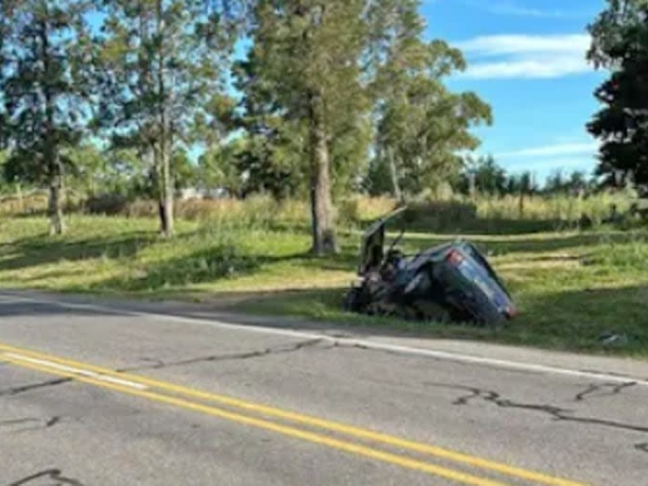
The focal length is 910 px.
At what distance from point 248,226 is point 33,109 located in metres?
10.9

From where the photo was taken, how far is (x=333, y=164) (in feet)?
106

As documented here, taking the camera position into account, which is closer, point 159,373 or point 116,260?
point 159,373

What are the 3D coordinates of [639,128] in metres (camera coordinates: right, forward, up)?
(11.31, 32.88, 4.13)

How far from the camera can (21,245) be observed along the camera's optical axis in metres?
35.5

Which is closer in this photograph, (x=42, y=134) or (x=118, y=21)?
(x=118, y=21)

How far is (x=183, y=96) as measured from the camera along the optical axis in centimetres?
3011

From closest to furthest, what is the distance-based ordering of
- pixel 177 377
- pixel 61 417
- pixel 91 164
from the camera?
pixel 61 417, pixel 177 377, pixel 91 164

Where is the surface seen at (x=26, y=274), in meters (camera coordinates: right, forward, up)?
(-8.95, 27.28, -0.95)

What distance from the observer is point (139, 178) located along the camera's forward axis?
44.4m

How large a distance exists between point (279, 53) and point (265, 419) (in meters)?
14.8

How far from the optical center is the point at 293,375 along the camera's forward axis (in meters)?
9.09

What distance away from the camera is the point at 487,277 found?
1371 centimetres

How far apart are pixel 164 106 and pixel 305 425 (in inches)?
955

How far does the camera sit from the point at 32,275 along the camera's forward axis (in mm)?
26845

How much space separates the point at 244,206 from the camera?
129 feet

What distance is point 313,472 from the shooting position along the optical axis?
229 inches

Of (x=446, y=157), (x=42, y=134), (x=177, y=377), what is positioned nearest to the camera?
(x=177, y=377)

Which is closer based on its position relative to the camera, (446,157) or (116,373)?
(116,373)

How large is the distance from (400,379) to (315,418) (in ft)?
5.87

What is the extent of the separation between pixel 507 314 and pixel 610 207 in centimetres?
2187

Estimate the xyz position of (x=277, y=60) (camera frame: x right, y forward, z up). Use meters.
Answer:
(-1.06, 20.88, 4.19)

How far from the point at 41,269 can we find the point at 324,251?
1028 cm
